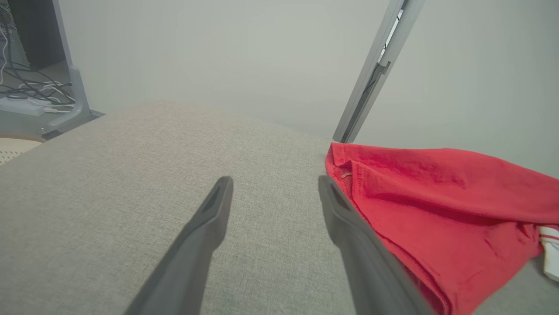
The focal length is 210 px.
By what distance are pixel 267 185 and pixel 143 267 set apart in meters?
0.140

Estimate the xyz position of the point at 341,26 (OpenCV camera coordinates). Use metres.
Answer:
(0.163, -0.321, 0.550)

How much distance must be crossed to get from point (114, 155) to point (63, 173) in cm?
5.0

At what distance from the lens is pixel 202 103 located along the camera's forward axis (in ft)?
2.444

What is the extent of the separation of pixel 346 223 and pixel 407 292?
26 mm

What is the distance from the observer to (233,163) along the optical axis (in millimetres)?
281

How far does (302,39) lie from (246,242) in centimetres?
55.6

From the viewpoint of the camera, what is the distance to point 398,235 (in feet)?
0.740

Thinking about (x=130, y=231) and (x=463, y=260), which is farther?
(x=463, y=260)

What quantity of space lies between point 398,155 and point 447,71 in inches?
17.64

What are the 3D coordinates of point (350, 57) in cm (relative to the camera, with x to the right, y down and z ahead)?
(19.7, -25.7, 58.6)

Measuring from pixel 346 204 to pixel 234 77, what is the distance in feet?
2.190

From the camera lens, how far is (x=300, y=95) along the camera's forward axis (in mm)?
669

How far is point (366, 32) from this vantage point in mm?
547

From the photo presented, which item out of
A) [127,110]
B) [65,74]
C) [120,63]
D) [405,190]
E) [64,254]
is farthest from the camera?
[65,74]

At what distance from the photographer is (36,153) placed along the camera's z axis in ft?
0.780

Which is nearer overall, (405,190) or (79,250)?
(79,250)

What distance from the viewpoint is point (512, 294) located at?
0.200 metres

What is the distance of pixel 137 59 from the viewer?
0.706 meters

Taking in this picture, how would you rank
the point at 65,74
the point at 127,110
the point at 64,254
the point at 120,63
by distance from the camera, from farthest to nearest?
the point at 65,74
the point at 120,63
the point at 127,110
the point at 64,254

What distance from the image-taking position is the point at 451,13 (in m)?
0.498

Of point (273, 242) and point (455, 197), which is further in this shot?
point (455, 197)

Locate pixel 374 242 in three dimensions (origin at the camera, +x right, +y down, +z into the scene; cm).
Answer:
(3.0, 2.8, 6.7)
